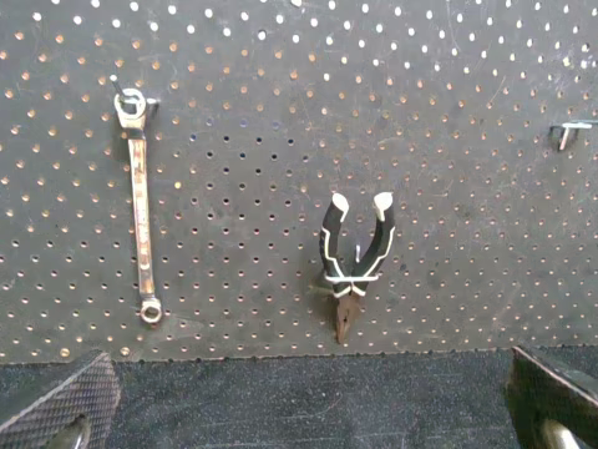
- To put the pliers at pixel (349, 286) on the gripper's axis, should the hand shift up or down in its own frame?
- Shift down.
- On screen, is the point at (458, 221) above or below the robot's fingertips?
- In the photo, the point at (458, 221) is above the robot's fingertips.
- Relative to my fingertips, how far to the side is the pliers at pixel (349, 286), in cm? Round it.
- About 3 cm right, I think.
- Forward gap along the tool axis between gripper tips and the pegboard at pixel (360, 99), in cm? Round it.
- 27 cm in the pointing direction.
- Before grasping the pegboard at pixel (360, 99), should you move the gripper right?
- yes
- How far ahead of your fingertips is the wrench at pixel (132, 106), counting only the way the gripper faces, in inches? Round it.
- Around 9 in forward.
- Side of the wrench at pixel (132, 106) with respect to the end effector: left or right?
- Pretty sure it's left.
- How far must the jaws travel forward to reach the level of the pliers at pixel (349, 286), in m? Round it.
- 0.22 m ahead.
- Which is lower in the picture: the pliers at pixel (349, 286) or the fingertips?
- In the picture, the fingertips appear lower than the pliers at pixel (349, 286).
